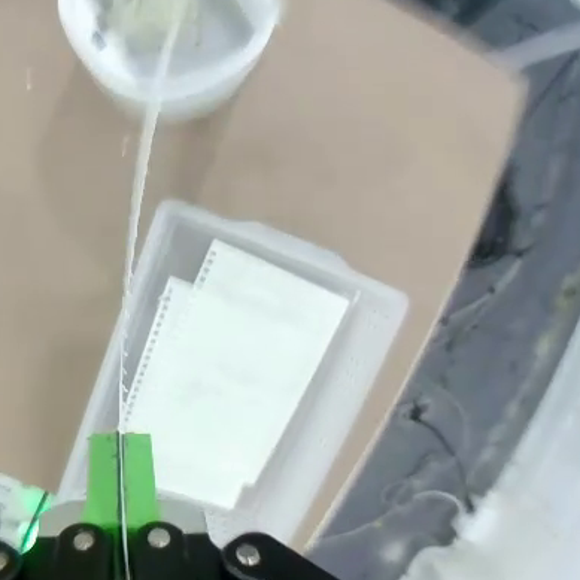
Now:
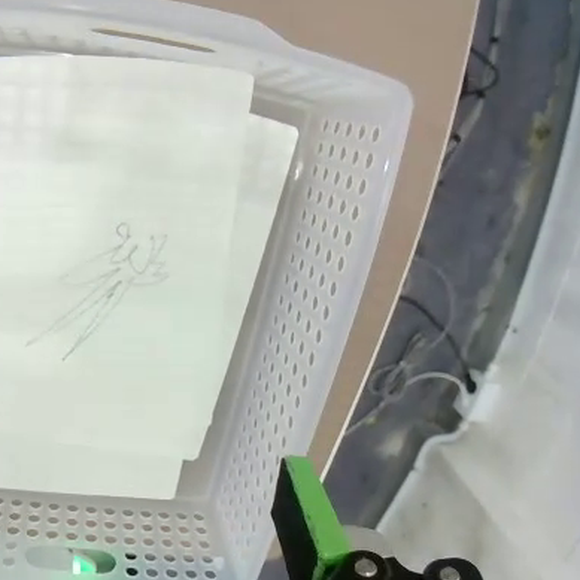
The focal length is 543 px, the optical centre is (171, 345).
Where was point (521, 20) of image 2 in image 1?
[567, 189]
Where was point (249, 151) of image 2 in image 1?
[319, 311]
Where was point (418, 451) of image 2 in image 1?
[412, 558]
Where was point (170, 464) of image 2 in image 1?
[235, 485]
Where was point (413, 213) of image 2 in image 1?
[408, 359]
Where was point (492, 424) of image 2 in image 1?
[484, 544]
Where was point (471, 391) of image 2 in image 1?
[468, 512]
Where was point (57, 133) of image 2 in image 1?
[219, 281]
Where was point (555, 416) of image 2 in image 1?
[537, 543]
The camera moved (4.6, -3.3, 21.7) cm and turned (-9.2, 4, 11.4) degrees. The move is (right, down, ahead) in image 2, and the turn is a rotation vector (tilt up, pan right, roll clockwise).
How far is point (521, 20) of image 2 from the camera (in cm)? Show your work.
Same point in image 1: (567, 189)
Lens distortion: too large to triangulate
Estimated depth ≈ 102.6 cm
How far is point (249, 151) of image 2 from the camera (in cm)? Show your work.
Same point in image 1: (319, 311)
Lens distortion: too large to triangulate
Estimated depth ≈ 26.5 cm
